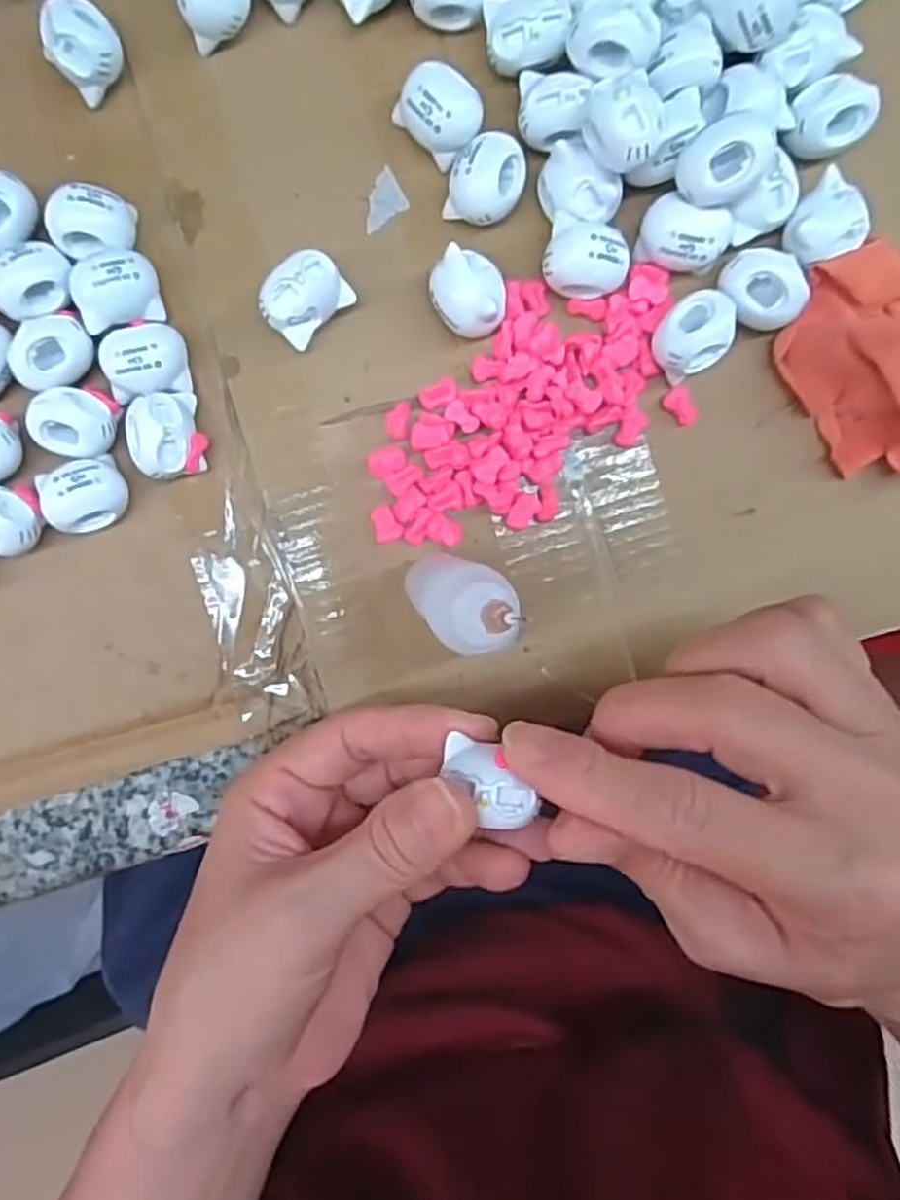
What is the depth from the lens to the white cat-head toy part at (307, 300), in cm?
24.1
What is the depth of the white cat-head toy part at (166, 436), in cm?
24.4
